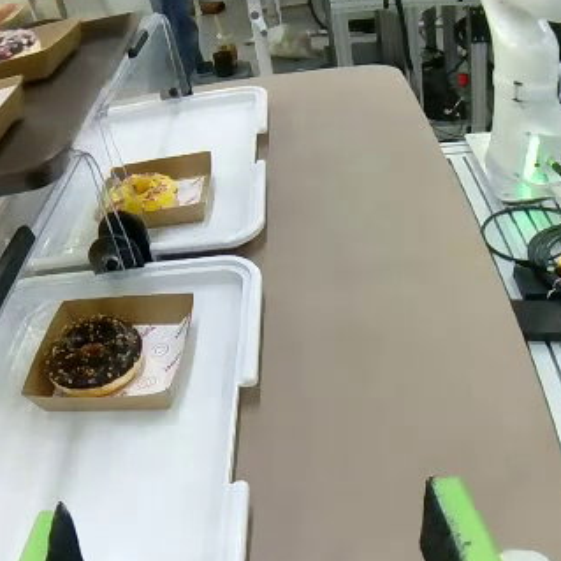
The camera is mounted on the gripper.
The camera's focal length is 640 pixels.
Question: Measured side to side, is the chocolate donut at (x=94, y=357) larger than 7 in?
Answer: Nope.

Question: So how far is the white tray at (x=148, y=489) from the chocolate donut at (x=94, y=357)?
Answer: A string stretched from the white tray at (x=148, y=489) to the chocolate donut at (x=94, y=357) would measure 5.6 in.

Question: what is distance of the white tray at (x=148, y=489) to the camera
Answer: The white tray at (x=148, y=489) lies at roughly 19.2 in from the camera.

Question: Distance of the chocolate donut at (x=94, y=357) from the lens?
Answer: The distance from the camera to the chocolate donut at (x=94, y=357) is 22.6 in.

